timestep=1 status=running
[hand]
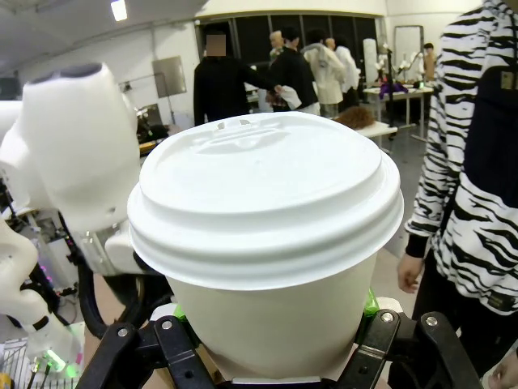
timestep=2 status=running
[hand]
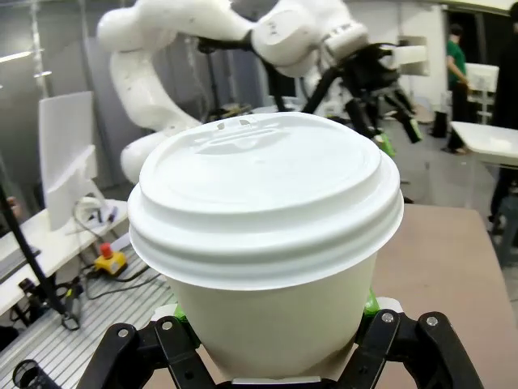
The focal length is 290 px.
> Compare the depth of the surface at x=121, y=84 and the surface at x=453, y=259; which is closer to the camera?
The surface at x=453, y=259.
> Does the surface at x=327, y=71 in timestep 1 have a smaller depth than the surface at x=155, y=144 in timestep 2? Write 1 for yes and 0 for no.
0
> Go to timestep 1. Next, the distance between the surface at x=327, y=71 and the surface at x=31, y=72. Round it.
Approx. 5.7 m.
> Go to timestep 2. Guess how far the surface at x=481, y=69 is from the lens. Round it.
Approx. 3.2 m.
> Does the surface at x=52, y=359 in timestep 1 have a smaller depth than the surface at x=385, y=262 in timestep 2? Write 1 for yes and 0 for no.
0
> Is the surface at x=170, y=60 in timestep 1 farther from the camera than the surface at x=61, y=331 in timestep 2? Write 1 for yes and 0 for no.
1
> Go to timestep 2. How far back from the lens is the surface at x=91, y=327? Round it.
Approx. 0.6 m.
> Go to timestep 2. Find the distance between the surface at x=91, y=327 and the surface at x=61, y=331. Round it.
Approx. 0.1 m.
